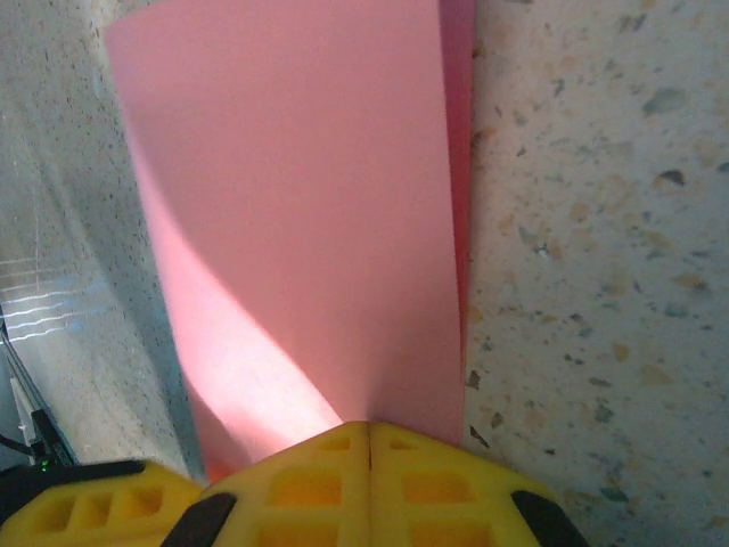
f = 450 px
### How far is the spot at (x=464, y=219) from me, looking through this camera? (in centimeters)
6.7 cm.

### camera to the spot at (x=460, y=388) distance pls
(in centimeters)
7.5 cm.

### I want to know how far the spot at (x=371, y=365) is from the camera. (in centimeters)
8.4 cm.

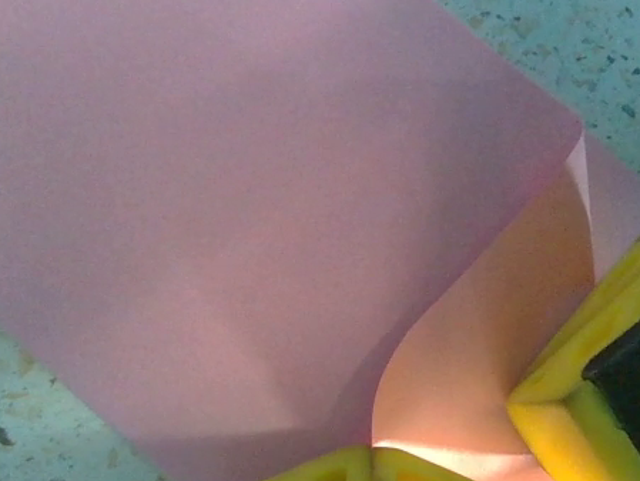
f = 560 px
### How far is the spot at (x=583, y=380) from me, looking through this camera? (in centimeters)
5.9 cm.

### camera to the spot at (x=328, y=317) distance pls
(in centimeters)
9.8 cm.

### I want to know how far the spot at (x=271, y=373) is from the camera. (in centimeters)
9.6 cm.

